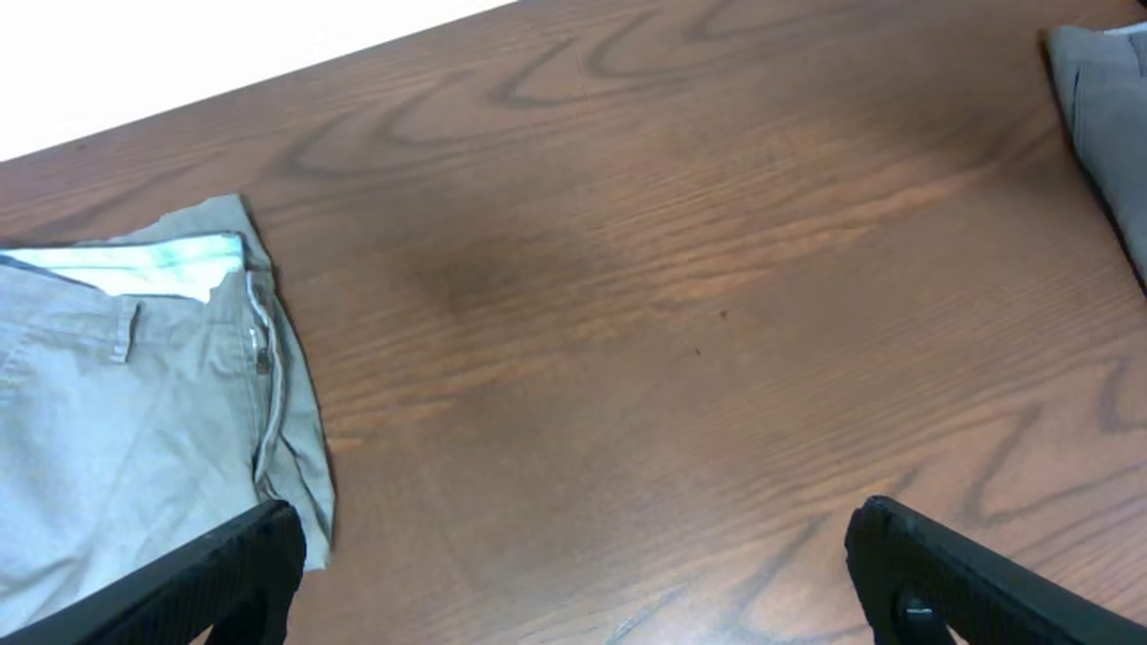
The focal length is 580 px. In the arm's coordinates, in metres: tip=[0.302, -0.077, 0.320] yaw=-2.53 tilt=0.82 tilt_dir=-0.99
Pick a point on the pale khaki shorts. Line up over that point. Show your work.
Pale khaki shorts: at (162, 427)
Where the gripper would land: (560, 541)
Offset right in the picture ~ -0.264 m
Offset up in the picture ~ 0.066 m
Picture right, in the arm's axes = (cos(yaw), sin(yaw)) = (cos(-2.53), sin(-2.53)) = (-0.819, -0.574)
Picture up, in the arm's axes = (-sin(yaw), cos(yaw)) = (0.574, -0.819)
Move = offset right * picture right + offset up * picture up = -0.264 * (-0.819, -0.574) + 0.066 * (0.574, -0.819) = (0.254, 0.097) m
Target = tip + move = (0.302, -0.077) + (0.254, 0.097) = (0.556, 0.020) m
Distance to move = sqrt(0.254**2 + 0.097**2) = 0.272 m
Lined up to begin with (within 0.02 m)? 0.272 >= 0.02, so no
